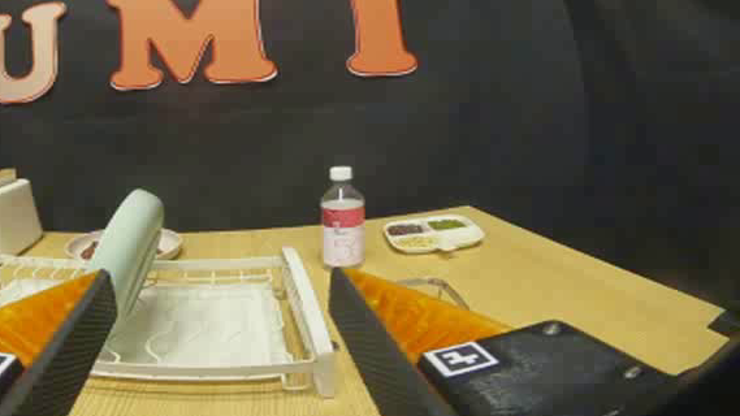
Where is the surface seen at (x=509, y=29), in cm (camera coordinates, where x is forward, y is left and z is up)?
(90.4, -36.7, 44.5)

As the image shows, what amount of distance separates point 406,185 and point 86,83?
721mm

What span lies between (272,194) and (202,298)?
1.230 ft

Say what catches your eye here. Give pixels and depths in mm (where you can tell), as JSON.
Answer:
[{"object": "dish rack", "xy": [310, 321], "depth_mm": 296}, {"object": "water bottle", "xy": [341, 221]}, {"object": "divided snack tray", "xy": [435, 233], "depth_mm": 740}]

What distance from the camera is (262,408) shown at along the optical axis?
0.313m

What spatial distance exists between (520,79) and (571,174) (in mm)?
306

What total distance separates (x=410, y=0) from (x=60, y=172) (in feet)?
2.882

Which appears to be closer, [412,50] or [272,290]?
[272,290]

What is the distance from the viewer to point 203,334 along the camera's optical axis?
419 millimetres

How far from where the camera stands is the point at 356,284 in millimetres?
144

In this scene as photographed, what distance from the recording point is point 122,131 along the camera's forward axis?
731 mm

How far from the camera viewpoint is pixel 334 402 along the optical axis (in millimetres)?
332

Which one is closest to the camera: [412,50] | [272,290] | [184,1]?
[272,290]

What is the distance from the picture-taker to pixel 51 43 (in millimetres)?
643

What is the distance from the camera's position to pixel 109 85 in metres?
0.702

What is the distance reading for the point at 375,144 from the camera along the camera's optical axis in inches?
34.33

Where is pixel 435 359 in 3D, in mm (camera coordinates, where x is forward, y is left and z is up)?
(93, -18, -40)

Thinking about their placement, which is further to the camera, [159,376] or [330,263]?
[330,263]
